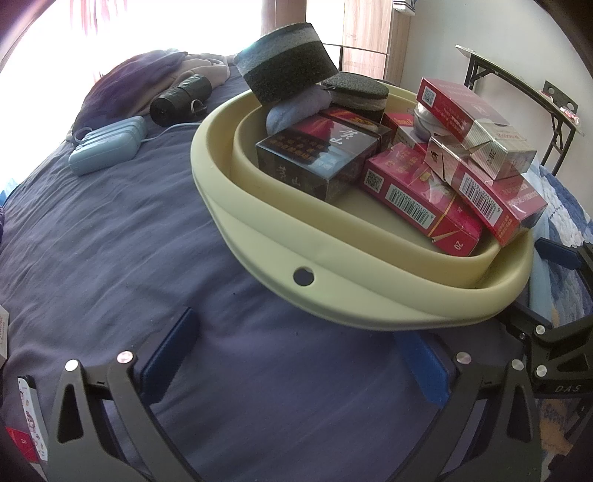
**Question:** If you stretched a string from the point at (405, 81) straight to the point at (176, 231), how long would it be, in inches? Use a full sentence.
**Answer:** Between the point at (405, 81) and the point at (176, 231), the distance is 74.2in.

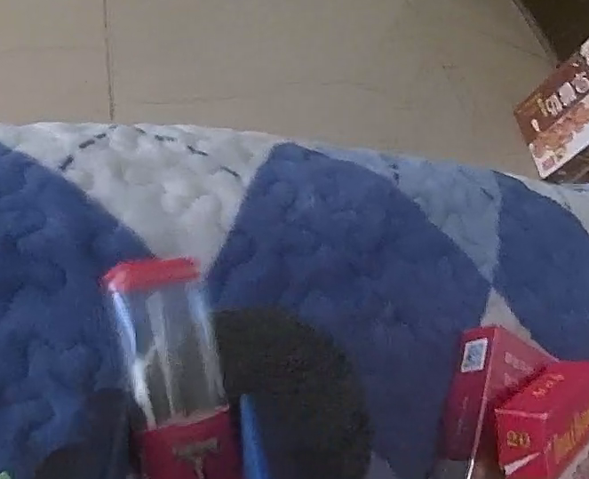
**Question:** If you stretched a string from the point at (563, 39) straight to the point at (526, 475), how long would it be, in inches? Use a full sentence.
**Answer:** Between the point at (563, 39) and the point at (526, 475), the distance is 71.6in.

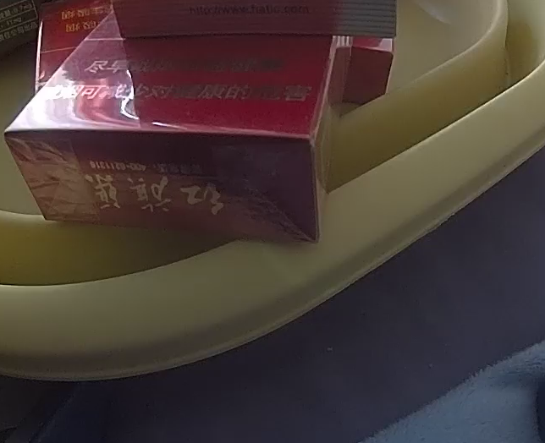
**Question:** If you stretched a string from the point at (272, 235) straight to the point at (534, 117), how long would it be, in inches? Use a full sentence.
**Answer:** Between the point at (272, 235) and the point at (534, 117), the distance is 3.2in.

